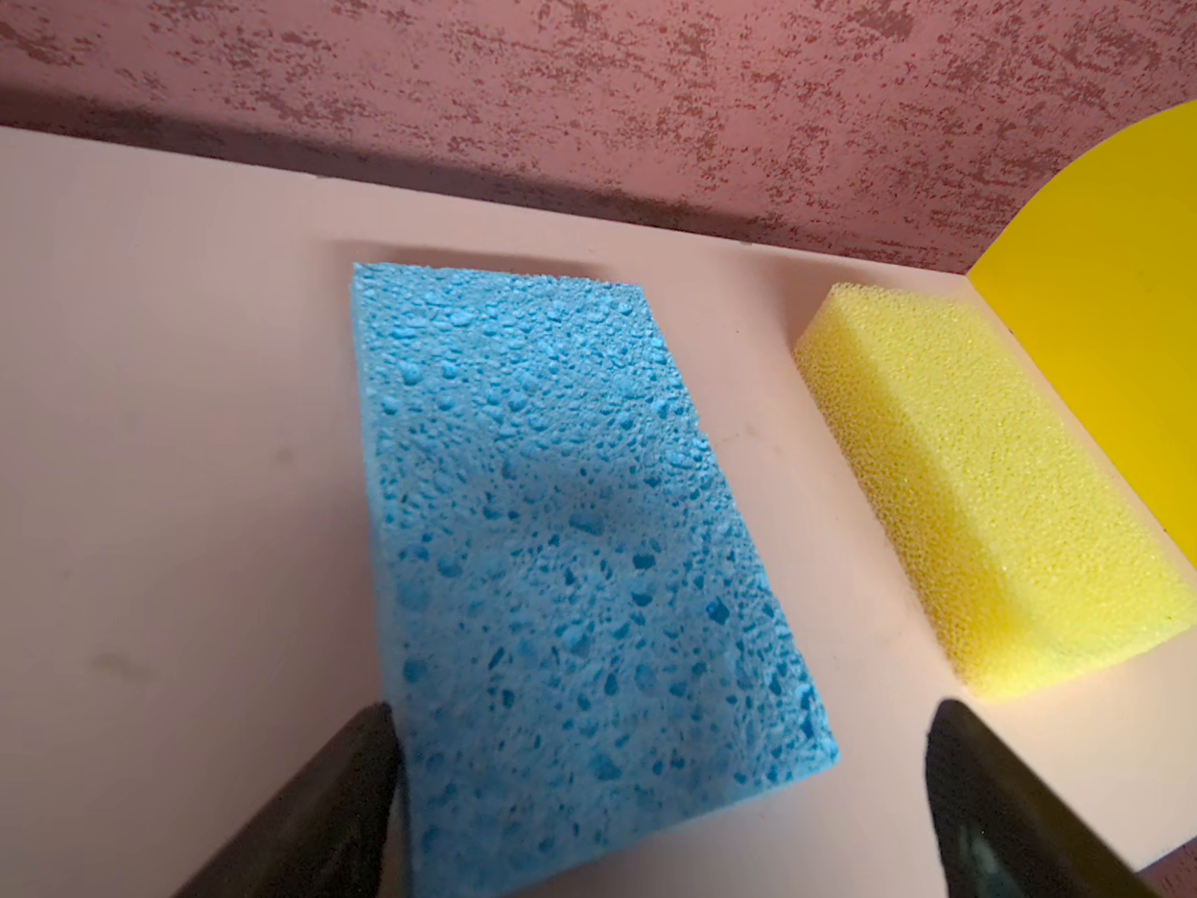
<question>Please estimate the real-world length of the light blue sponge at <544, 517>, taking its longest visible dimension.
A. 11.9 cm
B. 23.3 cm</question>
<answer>A.</answer>
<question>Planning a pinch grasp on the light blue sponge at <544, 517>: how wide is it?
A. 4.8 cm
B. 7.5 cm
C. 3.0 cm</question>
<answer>B.</answer>
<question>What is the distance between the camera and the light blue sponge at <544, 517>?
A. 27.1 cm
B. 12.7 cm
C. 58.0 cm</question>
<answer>B.</answer>
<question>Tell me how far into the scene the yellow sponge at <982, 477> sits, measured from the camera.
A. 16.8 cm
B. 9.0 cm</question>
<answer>A.</answer>
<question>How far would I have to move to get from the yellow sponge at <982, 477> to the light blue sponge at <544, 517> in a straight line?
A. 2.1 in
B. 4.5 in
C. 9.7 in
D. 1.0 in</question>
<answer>B.</answer>
